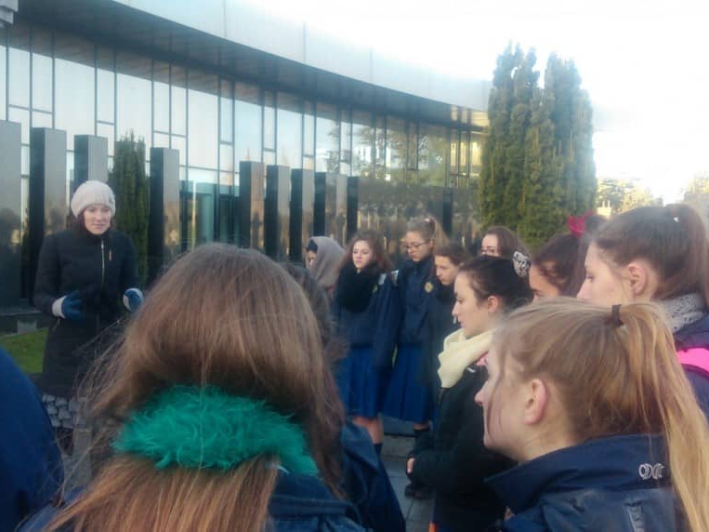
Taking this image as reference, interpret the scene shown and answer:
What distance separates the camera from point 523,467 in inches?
64.0

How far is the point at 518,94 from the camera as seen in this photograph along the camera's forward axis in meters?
18.7

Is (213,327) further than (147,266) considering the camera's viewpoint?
No

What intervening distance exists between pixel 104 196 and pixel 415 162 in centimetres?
2449

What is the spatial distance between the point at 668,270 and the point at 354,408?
404 centimetres

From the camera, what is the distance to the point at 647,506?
151 centimetres

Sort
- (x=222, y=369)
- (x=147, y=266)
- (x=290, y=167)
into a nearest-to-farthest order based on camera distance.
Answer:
(x=222, y=369) → (x=147, y=266) → (x=290, y=167)

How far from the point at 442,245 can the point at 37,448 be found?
474cm

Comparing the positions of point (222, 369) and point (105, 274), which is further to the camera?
point (105, 274)

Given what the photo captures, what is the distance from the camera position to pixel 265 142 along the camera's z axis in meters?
22.9

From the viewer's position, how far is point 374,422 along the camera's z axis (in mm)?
6360

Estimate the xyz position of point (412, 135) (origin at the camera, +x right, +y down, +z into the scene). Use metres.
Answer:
(2.04, -4.62, 28.26)

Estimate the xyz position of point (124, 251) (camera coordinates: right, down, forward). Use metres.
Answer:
(-1.38, -0.09, 4.74)

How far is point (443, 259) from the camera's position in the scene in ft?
19.3

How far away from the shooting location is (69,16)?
1616cm

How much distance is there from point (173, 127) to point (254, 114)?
119 inches

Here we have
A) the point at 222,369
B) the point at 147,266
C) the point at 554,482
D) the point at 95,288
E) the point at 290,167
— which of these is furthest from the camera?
the point at 290,167

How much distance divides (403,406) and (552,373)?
4932 mm

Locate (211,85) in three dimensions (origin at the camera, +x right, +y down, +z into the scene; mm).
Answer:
(-3824, -4828, 21227)

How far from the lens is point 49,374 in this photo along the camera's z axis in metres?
4.29

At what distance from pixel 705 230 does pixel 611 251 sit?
29 cm

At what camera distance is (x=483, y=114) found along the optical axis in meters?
26.0
